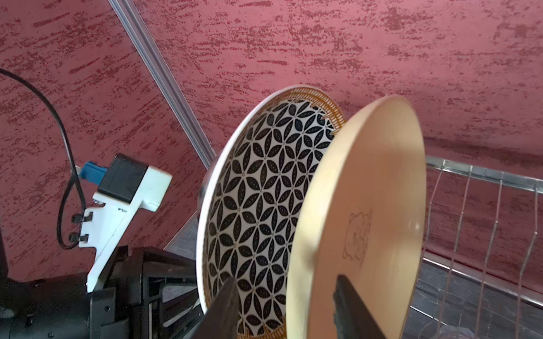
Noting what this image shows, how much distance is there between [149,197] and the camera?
0.216m

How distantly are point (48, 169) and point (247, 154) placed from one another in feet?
1.786

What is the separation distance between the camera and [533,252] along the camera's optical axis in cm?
39.2

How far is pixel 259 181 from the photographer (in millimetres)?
225

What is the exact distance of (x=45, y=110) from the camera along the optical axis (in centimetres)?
51.6

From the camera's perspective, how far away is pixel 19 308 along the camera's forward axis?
0.610 ft

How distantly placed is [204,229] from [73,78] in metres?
0.570

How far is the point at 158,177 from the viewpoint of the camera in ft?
0.714

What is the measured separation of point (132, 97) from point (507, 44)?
2.271 feet

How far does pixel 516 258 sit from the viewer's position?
421 millimetres

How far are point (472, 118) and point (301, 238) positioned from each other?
31.2 cm

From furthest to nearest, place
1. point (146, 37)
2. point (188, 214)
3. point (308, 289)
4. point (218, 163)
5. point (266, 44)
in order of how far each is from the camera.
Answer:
point (188, 214), point (146, 37), point (266, 44), point (218, 163), point (308, 289)

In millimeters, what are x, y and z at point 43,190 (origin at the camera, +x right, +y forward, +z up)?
(-454, 548, -36)

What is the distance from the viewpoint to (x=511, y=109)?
10.81 inches

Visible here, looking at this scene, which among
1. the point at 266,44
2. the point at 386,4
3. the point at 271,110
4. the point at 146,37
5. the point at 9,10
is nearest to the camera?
the point at 271,110

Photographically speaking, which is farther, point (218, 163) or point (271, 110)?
point (271, 110)

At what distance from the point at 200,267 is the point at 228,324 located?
3.02 inches

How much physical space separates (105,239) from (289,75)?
332 millimetres

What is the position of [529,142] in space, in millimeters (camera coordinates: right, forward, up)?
(298, 287, 30)

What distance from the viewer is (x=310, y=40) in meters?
0.359

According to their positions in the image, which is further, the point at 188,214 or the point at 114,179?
the point at 188,214

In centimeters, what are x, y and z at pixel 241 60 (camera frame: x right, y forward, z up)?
(-5.4, 47.1, 19.0)
